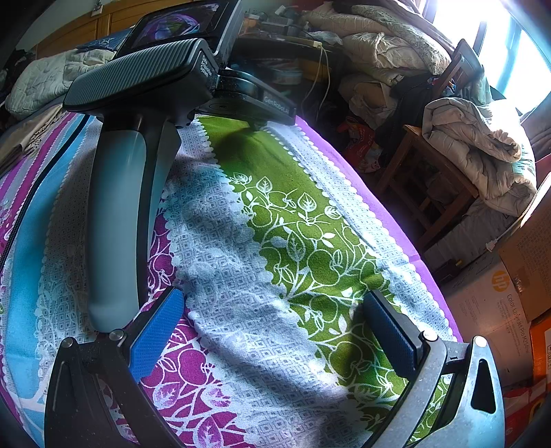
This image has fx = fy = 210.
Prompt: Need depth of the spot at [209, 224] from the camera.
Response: approximately 12.1 cm

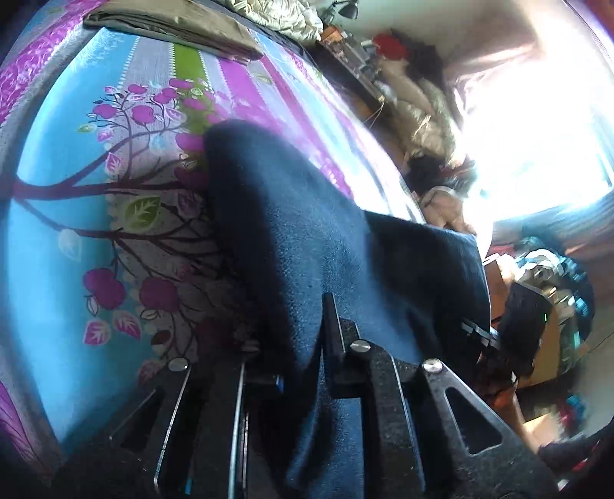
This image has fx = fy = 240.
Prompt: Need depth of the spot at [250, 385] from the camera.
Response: approximately 6.6 cm

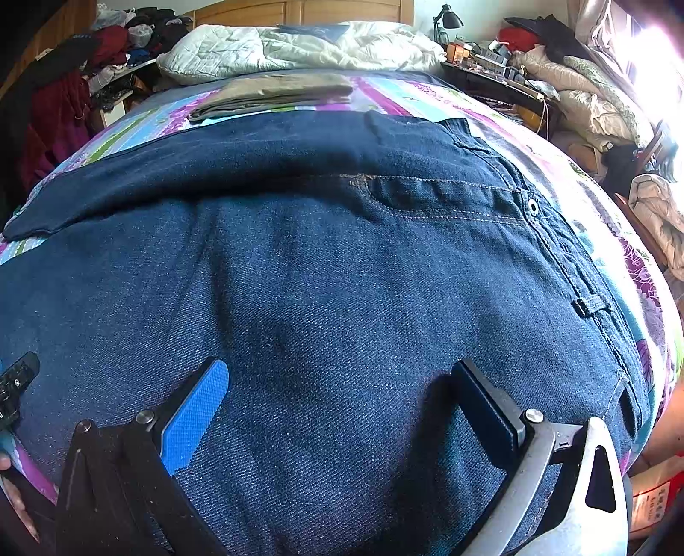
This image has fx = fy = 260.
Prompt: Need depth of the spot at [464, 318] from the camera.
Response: approximately 12.4 cm

